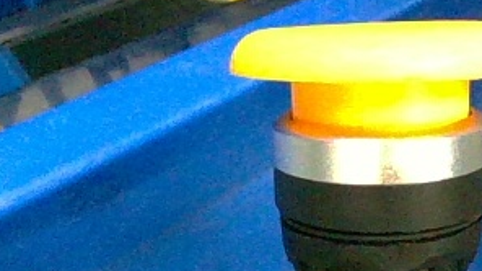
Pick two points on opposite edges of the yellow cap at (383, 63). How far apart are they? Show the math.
Physical size ≈ 1.3 cm
Opposite edges: (383, 23), (383, 134)
Size in pixels = 134 - 23 = 111 px
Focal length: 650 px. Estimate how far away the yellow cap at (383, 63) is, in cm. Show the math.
Depth = focal length · physical size / size in pixels = 650 · 1.3 / 111 = 7.6 cm
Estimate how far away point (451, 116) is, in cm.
8.1
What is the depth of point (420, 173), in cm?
7.8
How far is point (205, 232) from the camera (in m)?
0.324
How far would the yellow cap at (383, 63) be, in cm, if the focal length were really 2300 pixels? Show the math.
Depth = focal length · physical size / size in pixels = 2300 · 1.3 / 111 = 26.9 cm
